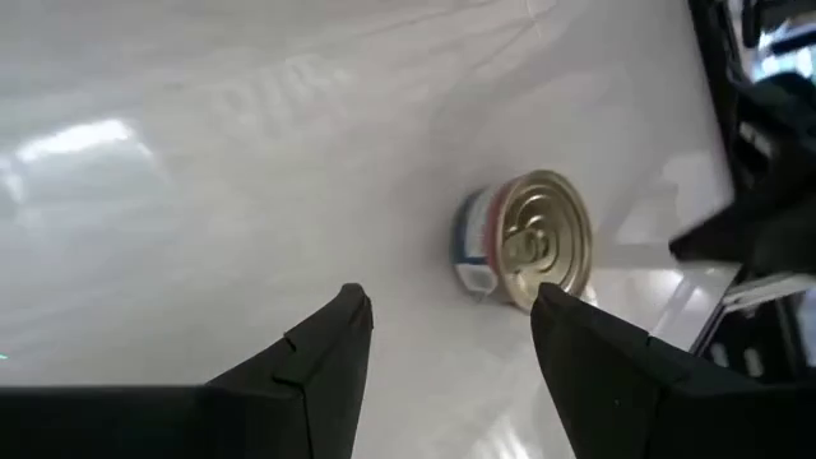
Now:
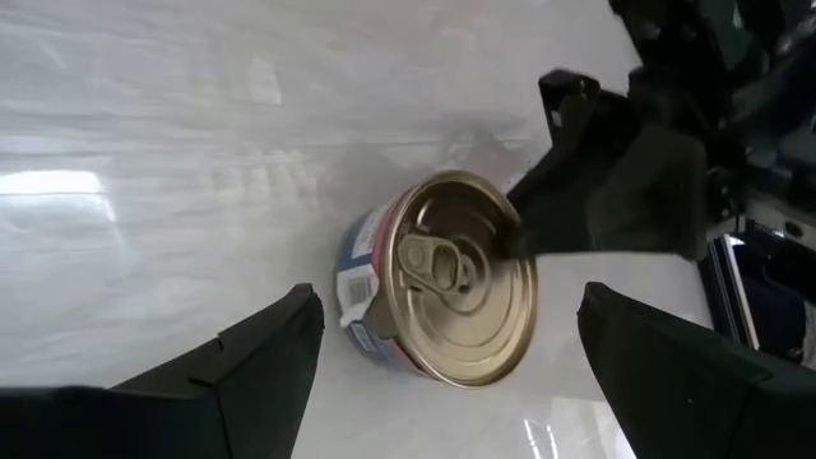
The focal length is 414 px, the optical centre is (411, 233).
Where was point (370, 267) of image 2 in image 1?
[488, 267]
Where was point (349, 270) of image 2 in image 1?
[470, 265]
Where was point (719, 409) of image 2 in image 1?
on the gripper
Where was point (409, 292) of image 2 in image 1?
[515, 275]
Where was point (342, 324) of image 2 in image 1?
[463, 294]
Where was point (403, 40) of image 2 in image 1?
[460, 47]
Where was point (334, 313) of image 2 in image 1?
[456, 286]
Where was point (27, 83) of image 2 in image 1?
[264, 205]
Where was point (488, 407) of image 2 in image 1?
hidden
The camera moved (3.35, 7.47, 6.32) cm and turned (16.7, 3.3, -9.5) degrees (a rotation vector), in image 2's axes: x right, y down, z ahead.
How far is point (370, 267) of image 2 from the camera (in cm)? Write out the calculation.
Same point in image 1: (488, 267)
Lens distortion: small
Corrected for the turn = (488, 267) rotated by (-16.7, -3.3, 9.5) degrees = (451, 405)
Parallax in y = 405 - 267 = 138 px
Pixels from centre = 405 - 233 = 172 px
Depth = (focal length × move down - pixels from centre × move ahead) / parallax = (414 × 7.47 - 172 × 6.32) / 138 = (3092.58 - 1087.04) / 138 = 2005.54 / 138 = 14.5 cm
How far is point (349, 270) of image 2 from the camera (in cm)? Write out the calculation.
Same point in image 1: (470, 265)
Lens distortion: small
Corrected for the turn = (470, 265) rotated by (-16.7, -3.3, 9.5) degrees = (432, 400)
Parallax in y = 400 - 270 = 130 px
Pixels from centre = 400 - 233 = 167 px
Depth = (focal length × move down - pixels from centre × move ahead) / parallax = (414 × 7.47 - 167 × 6.32) / 130 = (3092.58 - 1055.44) / 130 = 2037.14 / 130 = 15.7 cm
